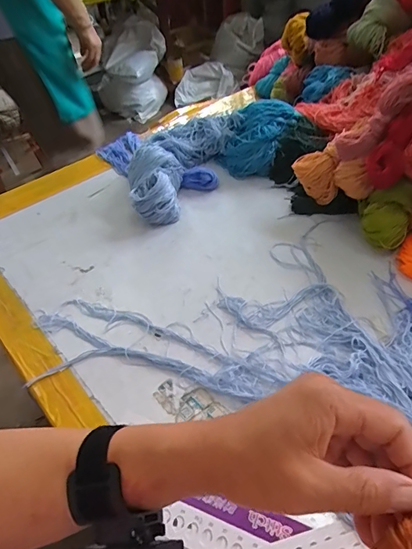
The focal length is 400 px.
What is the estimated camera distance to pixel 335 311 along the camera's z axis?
506mm

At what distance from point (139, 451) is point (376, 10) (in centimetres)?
85.5

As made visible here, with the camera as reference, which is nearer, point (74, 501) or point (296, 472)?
point (296, 472)

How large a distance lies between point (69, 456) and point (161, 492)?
0.06m

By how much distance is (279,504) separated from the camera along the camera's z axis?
8.14 inches

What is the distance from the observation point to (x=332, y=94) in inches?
30.08

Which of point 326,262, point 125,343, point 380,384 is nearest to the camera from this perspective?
point 380,384

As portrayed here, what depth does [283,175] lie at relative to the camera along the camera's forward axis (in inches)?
28.62

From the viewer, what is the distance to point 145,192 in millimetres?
644

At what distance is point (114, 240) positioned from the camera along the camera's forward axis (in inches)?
25.82

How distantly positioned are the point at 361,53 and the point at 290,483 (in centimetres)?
86.6

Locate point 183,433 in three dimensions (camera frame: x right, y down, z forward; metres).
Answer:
(-0.014, 0.095, 0.242)

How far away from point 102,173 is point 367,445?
70.8 cm

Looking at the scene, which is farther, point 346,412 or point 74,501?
point 74,501

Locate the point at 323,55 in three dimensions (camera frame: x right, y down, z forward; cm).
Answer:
(24.7, -45.9, 84.8)

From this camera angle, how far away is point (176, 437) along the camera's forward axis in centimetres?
24.0

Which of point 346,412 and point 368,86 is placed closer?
point 346,412

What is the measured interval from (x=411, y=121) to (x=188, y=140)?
406mm

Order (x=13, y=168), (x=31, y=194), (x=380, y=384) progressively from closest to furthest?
(x=380, y=384) → (x=31, y=194) → (x=13, y=168)

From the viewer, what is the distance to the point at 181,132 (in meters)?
0.79

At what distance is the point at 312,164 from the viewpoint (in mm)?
619

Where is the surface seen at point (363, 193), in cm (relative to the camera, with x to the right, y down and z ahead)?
(23.2, -12.0, 59.6)

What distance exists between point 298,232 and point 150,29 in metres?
2.17
